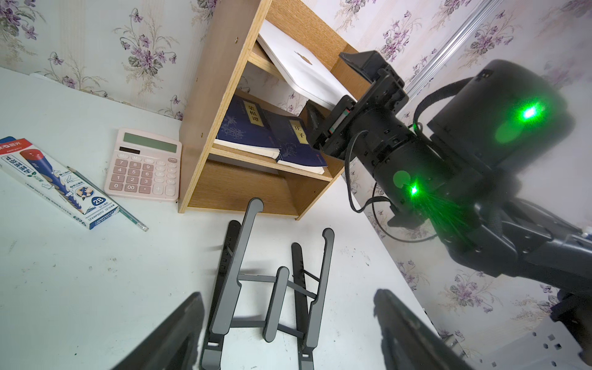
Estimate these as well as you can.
Question: Could you estimate how far the spot at column 483, row 321 is from the camera?
[A] 35 cm
[B] 19 cm
[C] 64 cm
[D] 11 cm
Answer: C

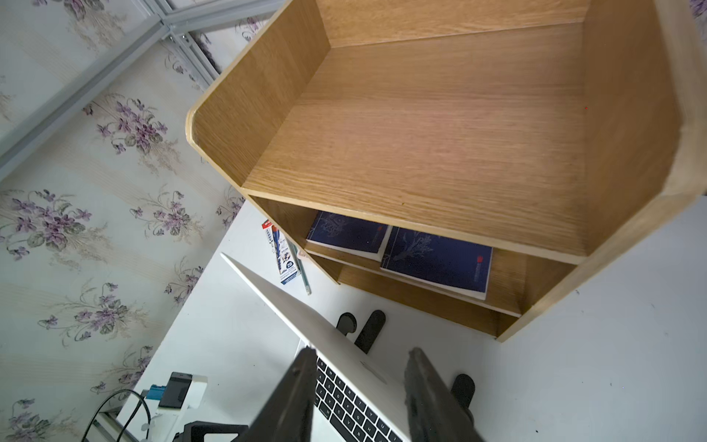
Question: Could you estimate how far the spot at column 577, row 142 is from the camera?
[A] 18 cm
[B] 10 cm
Answer: A

